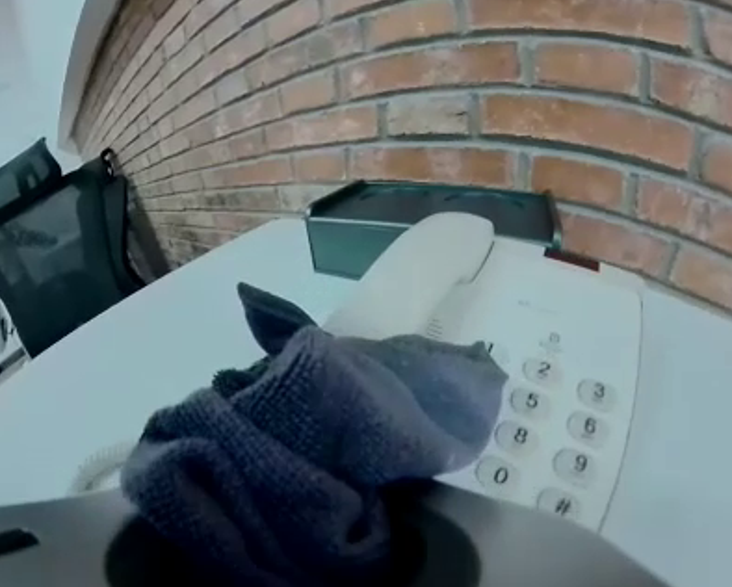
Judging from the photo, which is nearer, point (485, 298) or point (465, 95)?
point (485, 298)

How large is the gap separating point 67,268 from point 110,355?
2.175ft

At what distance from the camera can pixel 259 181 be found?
0.549 metres

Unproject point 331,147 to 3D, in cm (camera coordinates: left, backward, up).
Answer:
(4.7, -42.6, 23.4)

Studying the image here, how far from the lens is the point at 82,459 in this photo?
0.127 m

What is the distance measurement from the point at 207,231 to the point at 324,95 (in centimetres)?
61.0

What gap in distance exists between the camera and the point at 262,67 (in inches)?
15.62

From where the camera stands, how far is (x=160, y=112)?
60.5 cm

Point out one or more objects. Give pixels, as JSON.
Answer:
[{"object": "dark blue cloth", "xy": [311, 420]}]

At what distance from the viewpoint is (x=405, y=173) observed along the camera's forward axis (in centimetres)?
38.8

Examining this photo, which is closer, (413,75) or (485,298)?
(485,298)

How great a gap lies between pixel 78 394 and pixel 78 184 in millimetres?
737

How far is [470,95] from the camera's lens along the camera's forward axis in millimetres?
295

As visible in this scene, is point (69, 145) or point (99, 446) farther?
point (69, 145)

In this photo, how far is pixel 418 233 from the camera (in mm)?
190

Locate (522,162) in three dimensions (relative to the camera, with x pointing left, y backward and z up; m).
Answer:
(-0.184, -0.304, 0.149)

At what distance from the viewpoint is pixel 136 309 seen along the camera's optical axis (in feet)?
1.021

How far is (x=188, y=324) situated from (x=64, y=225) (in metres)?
0.727
